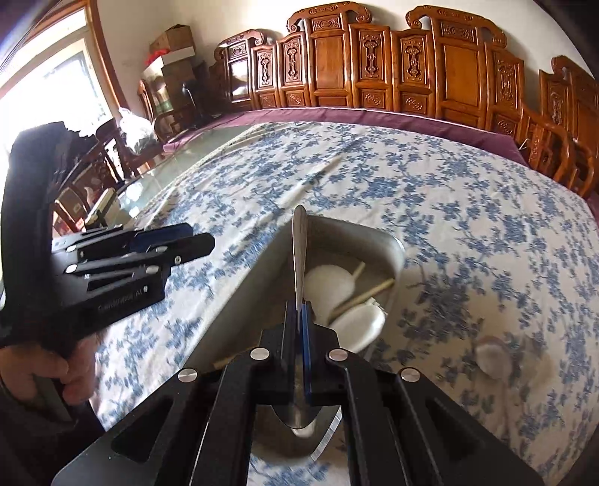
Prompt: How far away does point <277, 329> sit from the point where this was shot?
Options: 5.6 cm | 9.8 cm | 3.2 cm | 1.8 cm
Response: 9.8 cm

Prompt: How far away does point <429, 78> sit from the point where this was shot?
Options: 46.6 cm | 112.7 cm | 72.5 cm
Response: 72.5 cm

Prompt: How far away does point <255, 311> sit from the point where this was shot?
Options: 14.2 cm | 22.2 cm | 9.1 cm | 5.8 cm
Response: 22.2 cm

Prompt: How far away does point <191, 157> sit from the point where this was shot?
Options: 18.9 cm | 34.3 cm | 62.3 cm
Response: 62.3 cm

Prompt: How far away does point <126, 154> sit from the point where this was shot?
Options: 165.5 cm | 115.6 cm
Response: 115.6 cm

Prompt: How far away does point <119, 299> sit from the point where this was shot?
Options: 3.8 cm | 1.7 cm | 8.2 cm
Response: 8.2 cm

